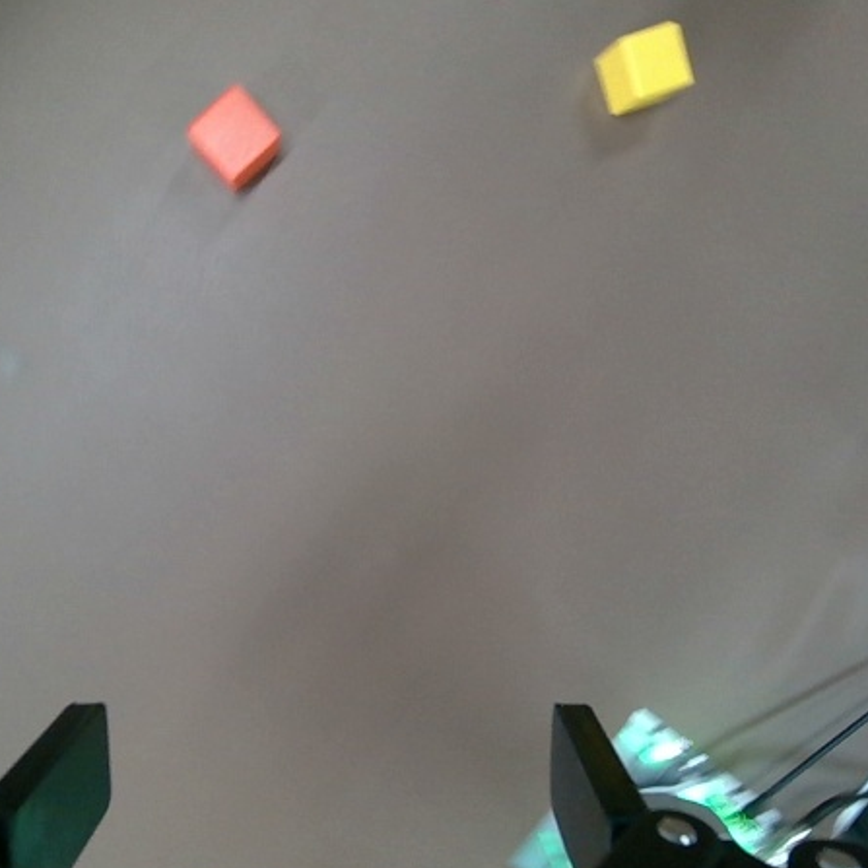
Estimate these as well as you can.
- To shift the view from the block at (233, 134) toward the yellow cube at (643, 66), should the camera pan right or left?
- right
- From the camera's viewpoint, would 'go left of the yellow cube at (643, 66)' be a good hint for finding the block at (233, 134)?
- yes
